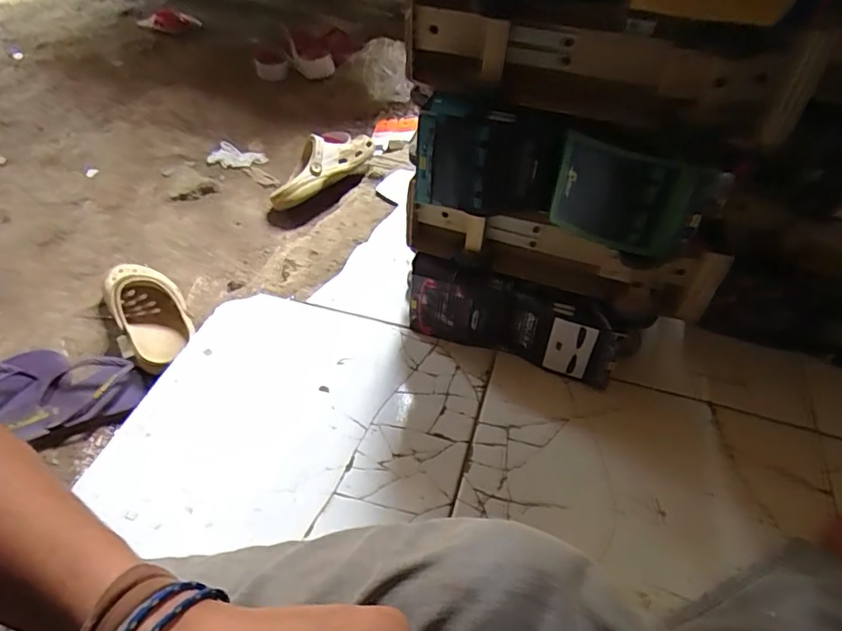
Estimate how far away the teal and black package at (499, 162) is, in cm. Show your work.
Endpoints: (416, 142), (558, 172)
True size ≈ 15.3 cm
Apparent size = sqrt((558 - 416)^2 + (172 - 142)^2) = 145 px
Focal length ≈ 550 px
Distance from the camera = focal length * true size / apparent size = 550 * 15.3 / 145 = 58.0 cm
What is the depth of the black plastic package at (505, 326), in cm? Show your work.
Endpoints: (409, 286), (619, 350)
True size ≈ 28.3 cm
Apparent size = sqrt((619 - 409)^2 + (350 - 286)^2) = 220 px
Distance from the camera = focal length * true size / apparent size = 550 * 28.3 / 220 = 70.8 cm
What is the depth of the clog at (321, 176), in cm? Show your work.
Endpoints: (269, 197), (374, 147)
True size ≈ 22.9 cm
Apparent size = sqrt((374 - 269)^2 + (197 - 147)^2) = 116 px
Distance from the camera = focal length * true size / apparent size = 550 * 22.9 / 116 = 108.6 cm
